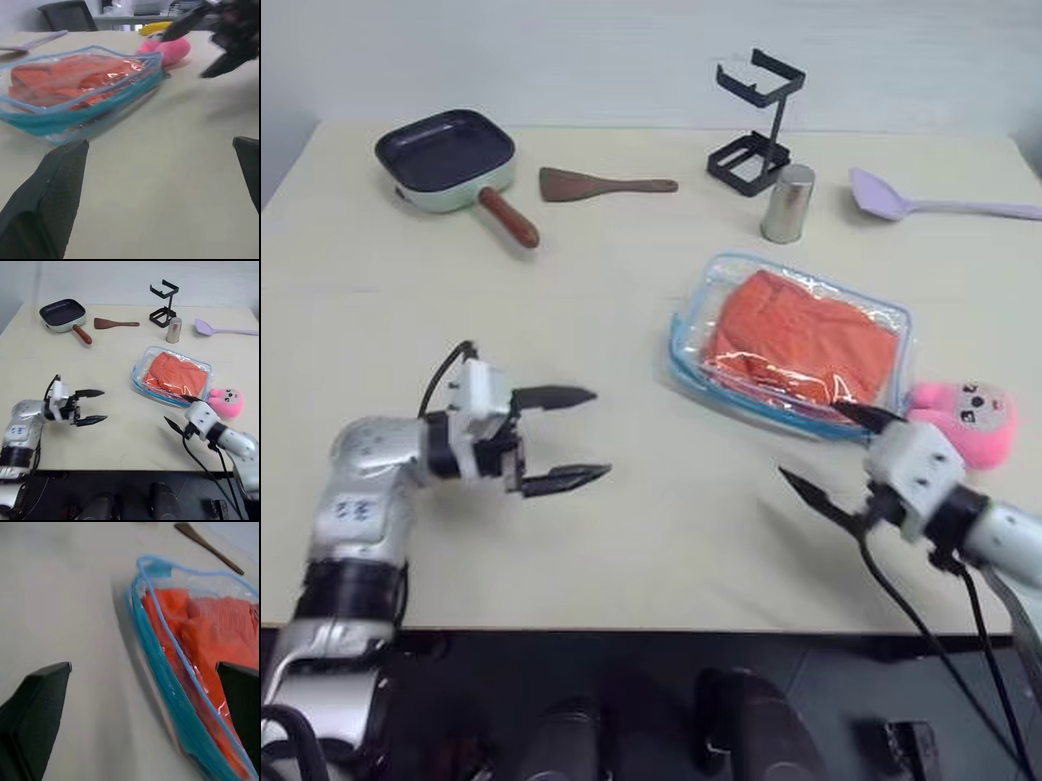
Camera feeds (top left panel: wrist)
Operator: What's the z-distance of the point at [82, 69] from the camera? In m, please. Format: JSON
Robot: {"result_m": 0.323}
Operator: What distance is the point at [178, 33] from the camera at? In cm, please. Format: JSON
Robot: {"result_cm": 27.5}
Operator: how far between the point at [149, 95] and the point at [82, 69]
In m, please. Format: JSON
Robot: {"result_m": 0.109}
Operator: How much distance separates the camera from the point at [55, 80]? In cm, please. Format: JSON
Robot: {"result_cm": 30.6}
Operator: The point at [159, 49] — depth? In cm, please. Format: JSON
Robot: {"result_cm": 39.3}
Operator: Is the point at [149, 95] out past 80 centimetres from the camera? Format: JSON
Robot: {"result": false}
